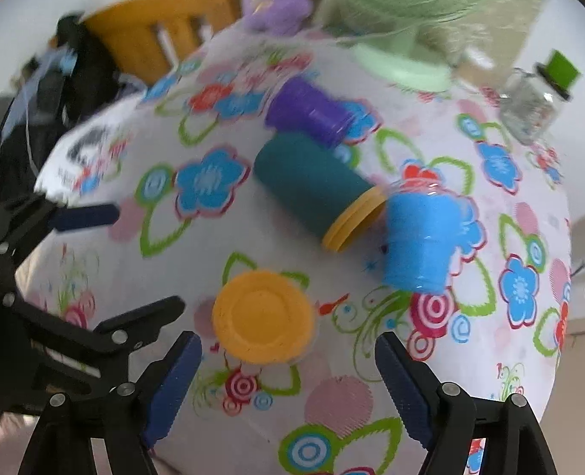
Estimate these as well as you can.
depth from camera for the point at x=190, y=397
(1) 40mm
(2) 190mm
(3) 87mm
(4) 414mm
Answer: 2
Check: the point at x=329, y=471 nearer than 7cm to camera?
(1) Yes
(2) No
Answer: 2
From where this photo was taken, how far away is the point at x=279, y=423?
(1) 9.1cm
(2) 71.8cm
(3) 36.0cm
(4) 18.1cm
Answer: 4
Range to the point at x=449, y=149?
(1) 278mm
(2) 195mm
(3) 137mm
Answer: 1
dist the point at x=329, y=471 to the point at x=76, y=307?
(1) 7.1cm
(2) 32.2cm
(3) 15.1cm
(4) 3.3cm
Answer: 2
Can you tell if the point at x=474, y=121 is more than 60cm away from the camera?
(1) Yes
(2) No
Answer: 2
